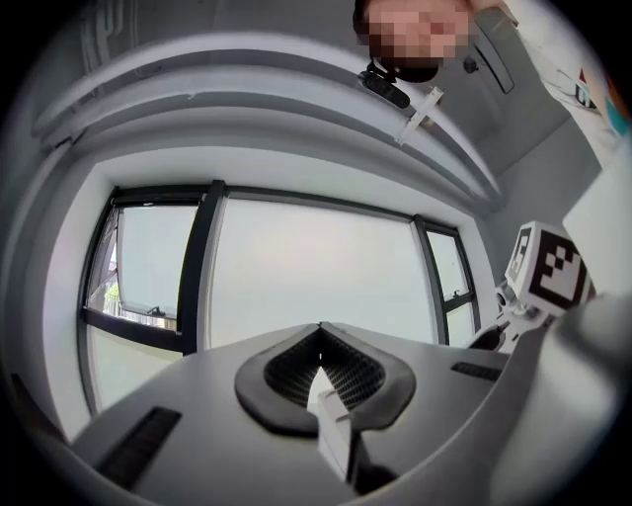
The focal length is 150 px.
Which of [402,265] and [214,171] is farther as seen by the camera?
[402,265]

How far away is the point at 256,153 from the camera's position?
64.3cm

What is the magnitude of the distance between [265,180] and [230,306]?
2.425ft

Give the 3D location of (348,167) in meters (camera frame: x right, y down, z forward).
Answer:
(0.177, -0.482, 0.771)

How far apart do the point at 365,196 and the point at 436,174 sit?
2.556ft

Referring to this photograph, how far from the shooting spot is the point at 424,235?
118.7cm

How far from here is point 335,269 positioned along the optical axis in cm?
90.0

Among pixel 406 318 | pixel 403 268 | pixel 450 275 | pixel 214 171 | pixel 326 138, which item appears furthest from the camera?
pixel 450 275

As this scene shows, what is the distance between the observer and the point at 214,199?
73.4cm

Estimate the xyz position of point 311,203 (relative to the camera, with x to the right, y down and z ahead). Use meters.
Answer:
(-0.036, -0.339, 0.995)

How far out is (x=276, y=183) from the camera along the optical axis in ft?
2.83

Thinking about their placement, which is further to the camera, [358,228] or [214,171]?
[358,228]

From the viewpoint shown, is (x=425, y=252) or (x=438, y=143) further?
(x=425, y=252)

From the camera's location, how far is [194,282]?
1.861 feet

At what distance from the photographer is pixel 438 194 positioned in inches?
43.13

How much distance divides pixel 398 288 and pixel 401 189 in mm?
717

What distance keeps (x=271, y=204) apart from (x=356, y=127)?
2.398 ft

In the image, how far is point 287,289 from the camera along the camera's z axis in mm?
776

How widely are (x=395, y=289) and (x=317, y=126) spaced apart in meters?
1.19

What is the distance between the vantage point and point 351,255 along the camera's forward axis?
3.186 feet

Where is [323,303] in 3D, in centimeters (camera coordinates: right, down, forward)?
(3.6, 28.7, 80.3)

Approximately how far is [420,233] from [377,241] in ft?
1.70

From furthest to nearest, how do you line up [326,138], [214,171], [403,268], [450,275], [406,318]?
[450,275], [403,268], [406,318], [326,138], [214,171]
